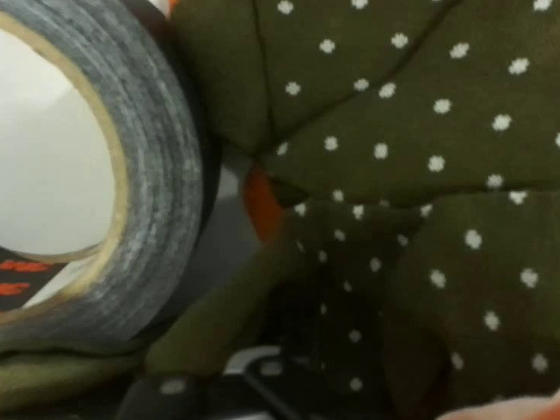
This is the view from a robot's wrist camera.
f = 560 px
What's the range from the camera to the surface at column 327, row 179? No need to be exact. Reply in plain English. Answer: Close to 0.16 metres.
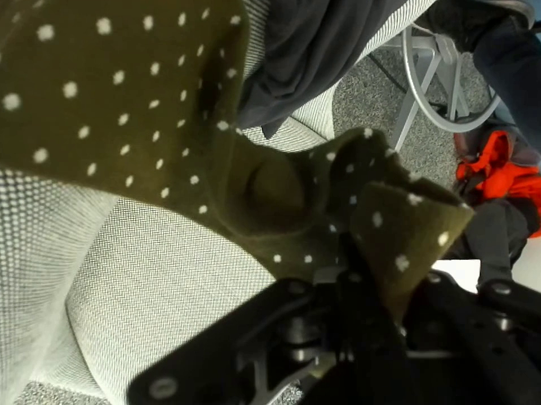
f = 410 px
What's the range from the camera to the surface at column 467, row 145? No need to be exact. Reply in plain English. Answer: Close to 1.62 metres.
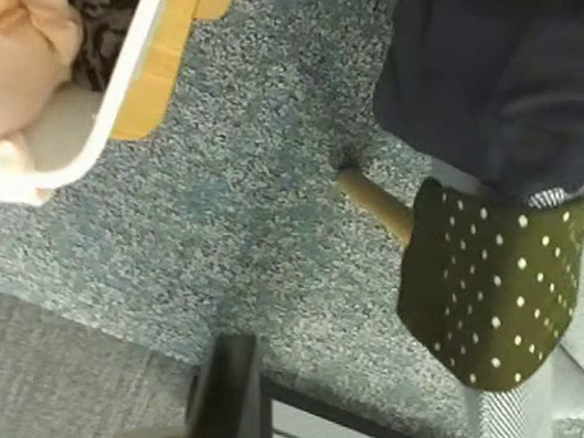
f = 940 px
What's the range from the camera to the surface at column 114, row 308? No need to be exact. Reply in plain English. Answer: Close to 1.30 metres.
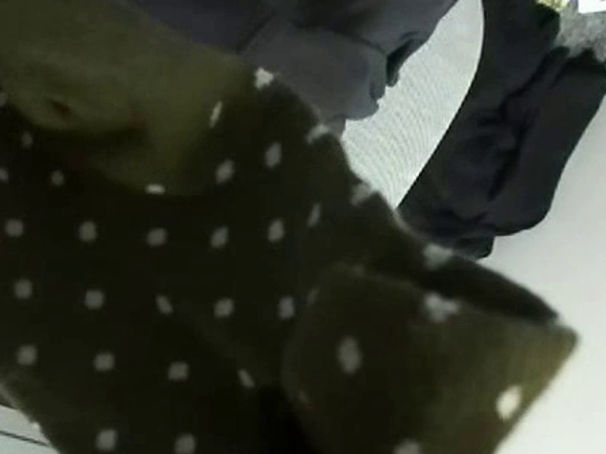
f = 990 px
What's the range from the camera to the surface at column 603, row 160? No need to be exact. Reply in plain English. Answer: Close to 2.01 metres.
